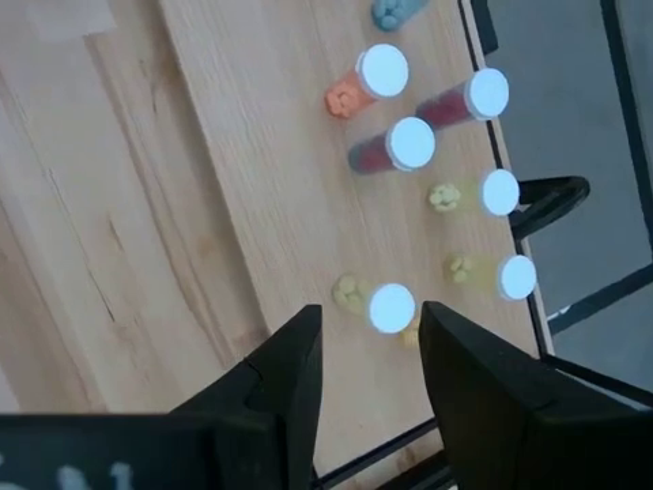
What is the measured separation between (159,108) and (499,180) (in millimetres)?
217

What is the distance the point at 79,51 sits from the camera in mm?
270

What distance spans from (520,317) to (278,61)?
253 mm

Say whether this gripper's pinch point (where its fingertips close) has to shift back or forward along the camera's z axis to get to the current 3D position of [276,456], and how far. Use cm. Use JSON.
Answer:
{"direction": "back", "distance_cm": 4.6}

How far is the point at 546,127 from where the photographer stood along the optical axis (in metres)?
1.479

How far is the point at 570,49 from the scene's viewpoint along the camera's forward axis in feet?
4.910

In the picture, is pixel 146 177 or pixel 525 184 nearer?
pixel 146 177

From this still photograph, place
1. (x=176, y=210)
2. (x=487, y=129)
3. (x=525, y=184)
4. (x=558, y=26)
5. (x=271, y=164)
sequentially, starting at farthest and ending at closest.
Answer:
1. (x=558, y=26)
2. (x=525, y=184)
3. (x=487, y=129)
4. (x=176, y=210)
5. (x=271, y=164)

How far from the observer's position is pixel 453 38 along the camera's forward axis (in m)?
0.307

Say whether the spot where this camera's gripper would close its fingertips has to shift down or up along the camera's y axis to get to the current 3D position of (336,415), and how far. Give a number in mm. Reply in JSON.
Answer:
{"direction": "down", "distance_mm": 94}

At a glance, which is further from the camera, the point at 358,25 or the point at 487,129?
the point at 487,129

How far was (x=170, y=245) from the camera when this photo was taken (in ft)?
0.963

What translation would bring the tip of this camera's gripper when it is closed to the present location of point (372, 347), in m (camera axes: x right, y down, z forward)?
(0.019, 0.050, 0.187)

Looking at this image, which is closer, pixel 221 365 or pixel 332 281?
pixel 332 281

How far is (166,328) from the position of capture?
29.5cm

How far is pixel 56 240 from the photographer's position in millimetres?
271

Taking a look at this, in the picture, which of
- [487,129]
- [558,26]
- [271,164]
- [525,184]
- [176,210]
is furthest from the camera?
[558,26]

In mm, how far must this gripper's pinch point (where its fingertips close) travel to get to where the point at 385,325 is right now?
124

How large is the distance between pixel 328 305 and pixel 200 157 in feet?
0.429

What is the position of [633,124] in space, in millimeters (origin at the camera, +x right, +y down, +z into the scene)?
(1136, -446, 1613)

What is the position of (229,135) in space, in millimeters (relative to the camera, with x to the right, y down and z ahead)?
(-57, -64, 260)

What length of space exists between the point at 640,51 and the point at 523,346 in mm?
1800

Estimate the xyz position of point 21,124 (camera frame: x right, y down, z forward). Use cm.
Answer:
(-18.2, -7.2, 26.2)

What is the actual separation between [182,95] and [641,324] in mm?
1954

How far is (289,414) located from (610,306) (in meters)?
1.888

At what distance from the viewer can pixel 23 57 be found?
0.261m

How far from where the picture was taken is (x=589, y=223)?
156.4 cm
